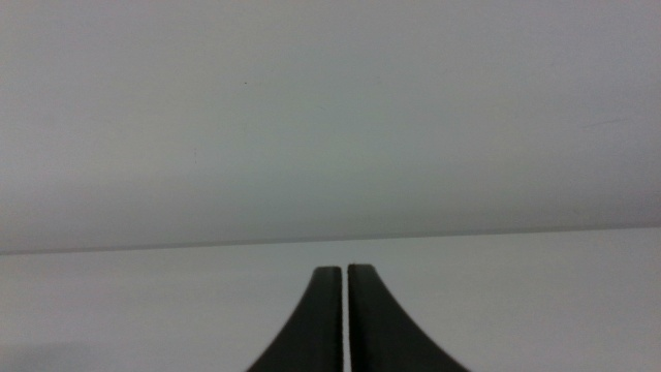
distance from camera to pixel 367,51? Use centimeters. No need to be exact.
I'd say 58 cm.
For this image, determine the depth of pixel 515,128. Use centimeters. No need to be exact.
I'd estimate 62 cm.
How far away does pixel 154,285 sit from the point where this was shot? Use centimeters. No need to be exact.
Pixel 154,285 sits about 53 cm away.
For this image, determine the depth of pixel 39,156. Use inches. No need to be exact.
Roughly 25 in from the viewpoint.
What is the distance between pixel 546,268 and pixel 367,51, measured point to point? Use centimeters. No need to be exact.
Estimated: 33 cm.
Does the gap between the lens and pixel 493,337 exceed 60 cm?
nope
